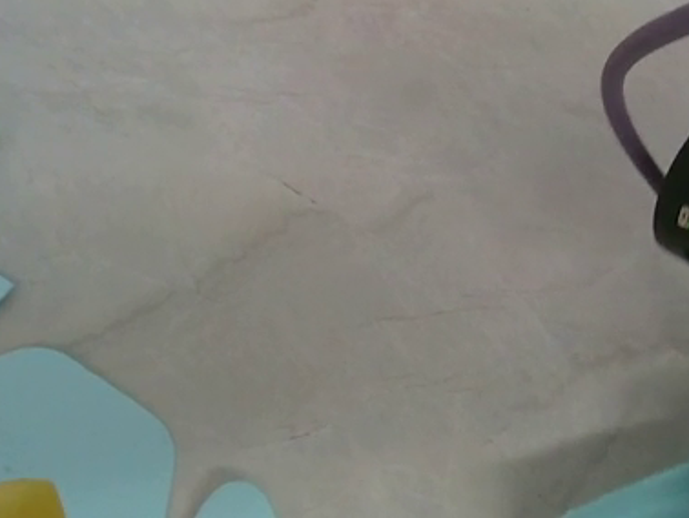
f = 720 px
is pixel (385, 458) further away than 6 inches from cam Yes
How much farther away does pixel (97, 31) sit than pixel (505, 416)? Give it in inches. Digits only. 2.0
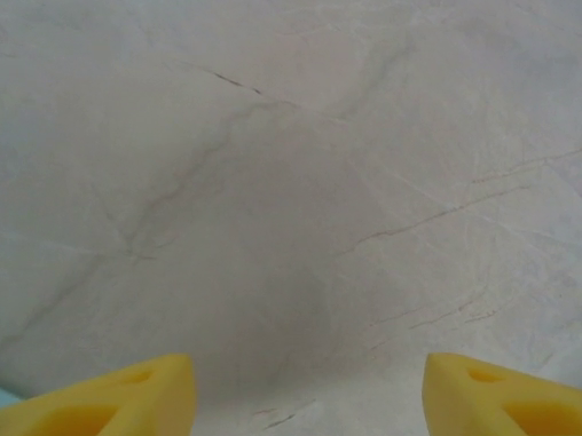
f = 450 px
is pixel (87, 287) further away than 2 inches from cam Yes
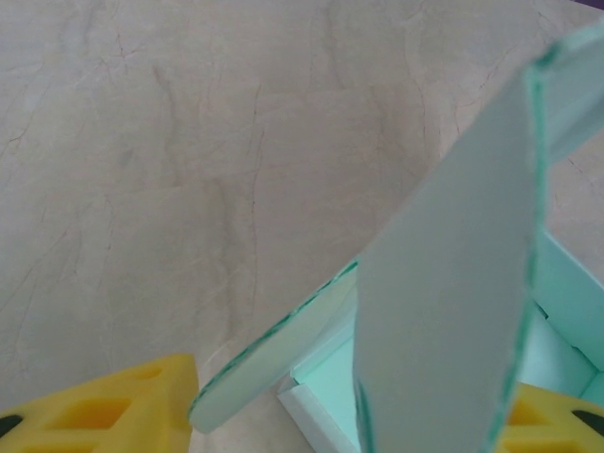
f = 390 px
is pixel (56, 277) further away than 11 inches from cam No
